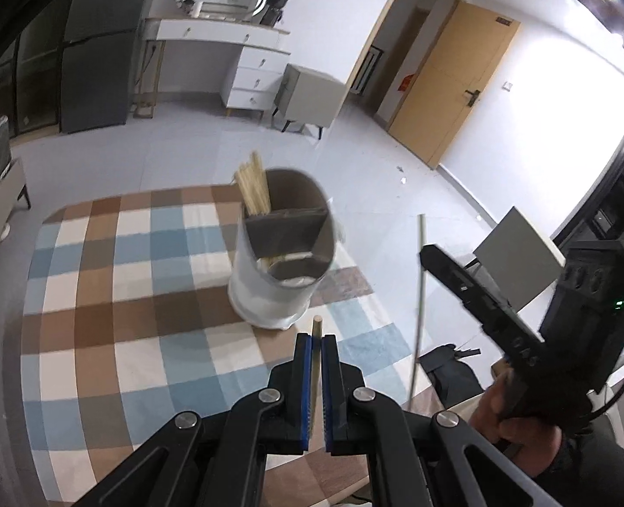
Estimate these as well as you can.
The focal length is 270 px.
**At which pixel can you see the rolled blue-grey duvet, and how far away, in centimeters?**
Rolled blue-grey duvet not found.

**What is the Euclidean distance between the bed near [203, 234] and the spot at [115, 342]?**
Not found.

**the grey divided utensil holder or the spot at [222, 193] nearer to camera**
The grey divided utensil holder.

